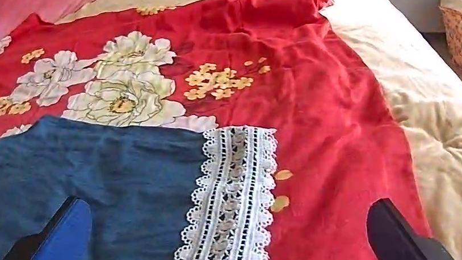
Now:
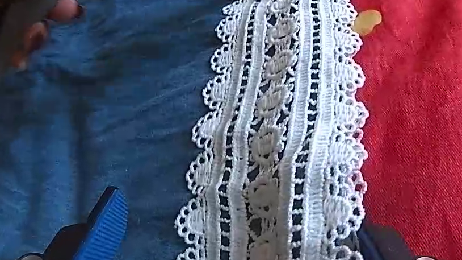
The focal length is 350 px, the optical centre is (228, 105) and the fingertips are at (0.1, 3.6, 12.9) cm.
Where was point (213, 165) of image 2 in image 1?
out of view
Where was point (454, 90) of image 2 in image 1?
[319, 251]
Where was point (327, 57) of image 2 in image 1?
[251, 227]
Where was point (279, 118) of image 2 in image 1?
[223, 256]
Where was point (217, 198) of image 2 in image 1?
out of view
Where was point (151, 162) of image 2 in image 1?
out of view
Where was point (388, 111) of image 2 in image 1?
[280, 258]
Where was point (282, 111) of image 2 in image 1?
[225, 253]
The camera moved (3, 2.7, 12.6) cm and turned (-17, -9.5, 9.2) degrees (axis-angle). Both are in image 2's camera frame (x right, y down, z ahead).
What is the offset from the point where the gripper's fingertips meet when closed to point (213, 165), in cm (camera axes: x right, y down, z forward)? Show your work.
In image 1: out of view, so can't triangulate
Depth by eye ≈ 13.1 cm
Right of the camera = (x − centre x) × depth ÷ focal length = (213 − 228) × 13.1 ÷ 350 = -0.6 cm
Down from the camera = (y − centre y) × depth ÷ focal length = (165 − 105) × 13.1 ÷ 350 = 2.2 cm
Offset = (right, down, depth) − fingertips = (-0.6, 2.2, 13.1) − (0.1, 3.6, 12.9) = (-0.7, -1.4, 0.2) cm
Between the fingers? maybe
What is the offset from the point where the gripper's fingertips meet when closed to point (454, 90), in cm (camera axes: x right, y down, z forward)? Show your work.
In image 1: (319, 251)
Lens distortion: too large to triangulate
Depth by eye ≈ 11.4 cm
Right of the camera ≈ 8.7 cm
Down from the camera ≈ -0.6 cm
Offset = (right, down, depth) − fingertips = (8.7, -0.6, 11.4) − (0.1, 3.6, 12.9) = (8.6, -4.2, -1.5) cm
Between the fingers? no
